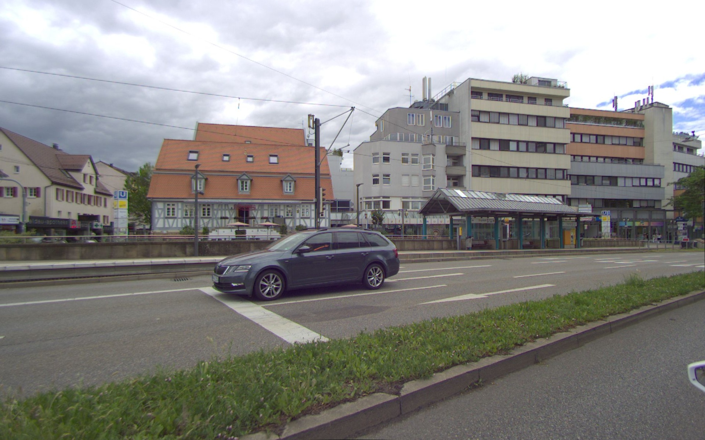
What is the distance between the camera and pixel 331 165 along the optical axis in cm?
7958

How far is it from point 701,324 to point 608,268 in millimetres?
8362

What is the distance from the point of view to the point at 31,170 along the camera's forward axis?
142 ft

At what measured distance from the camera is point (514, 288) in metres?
8.68

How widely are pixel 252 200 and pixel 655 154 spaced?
73.4 meters

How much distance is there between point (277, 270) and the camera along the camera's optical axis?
24.7 ft

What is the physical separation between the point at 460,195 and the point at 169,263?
2269 cm

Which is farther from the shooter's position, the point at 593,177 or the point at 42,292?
the point at 593,177

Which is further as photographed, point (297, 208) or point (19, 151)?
point (19, 151)

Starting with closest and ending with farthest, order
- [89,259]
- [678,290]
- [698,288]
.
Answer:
[678,290] < [698,288] < [89,259]

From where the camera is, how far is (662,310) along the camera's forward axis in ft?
20.8

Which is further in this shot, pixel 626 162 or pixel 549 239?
pixel 626 162

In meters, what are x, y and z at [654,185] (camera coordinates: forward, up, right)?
(66.07, 6.48, 54.76)

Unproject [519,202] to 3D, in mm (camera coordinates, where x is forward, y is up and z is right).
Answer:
(33816, 1810, 15365)

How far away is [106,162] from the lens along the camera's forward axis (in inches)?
2731

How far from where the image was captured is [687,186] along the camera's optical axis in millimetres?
56334

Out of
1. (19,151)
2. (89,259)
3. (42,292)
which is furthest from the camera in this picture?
(19,151)

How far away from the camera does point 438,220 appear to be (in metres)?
50.1

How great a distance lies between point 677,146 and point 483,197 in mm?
72497

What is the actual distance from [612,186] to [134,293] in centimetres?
7526

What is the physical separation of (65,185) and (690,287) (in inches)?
2365

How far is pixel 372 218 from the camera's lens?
48429 mm

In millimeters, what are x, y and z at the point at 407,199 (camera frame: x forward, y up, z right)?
(50355, 3094, 7218)
